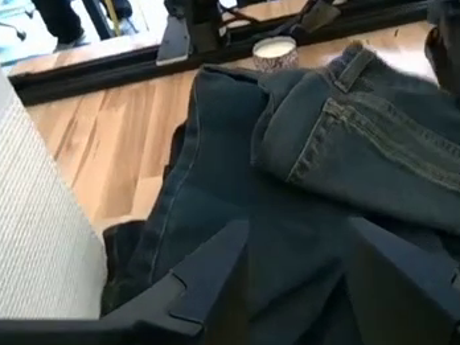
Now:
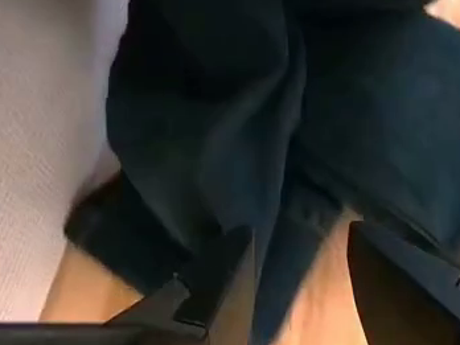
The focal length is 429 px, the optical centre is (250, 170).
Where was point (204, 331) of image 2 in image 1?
on the gripper
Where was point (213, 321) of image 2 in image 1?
on the gripper
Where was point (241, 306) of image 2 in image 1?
on the gripper
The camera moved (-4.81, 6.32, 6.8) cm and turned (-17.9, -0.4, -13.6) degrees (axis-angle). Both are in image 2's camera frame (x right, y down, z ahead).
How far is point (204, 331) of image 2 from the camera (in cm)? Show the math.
Match in image 1: it moves with the camera, so can't triangulate
Depth ~ 6.0 cm
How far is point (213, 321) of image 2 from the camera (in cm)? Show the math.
Match in image 1: it moves with the camera, so can't triangulate
Depth ~ 6.4 cm
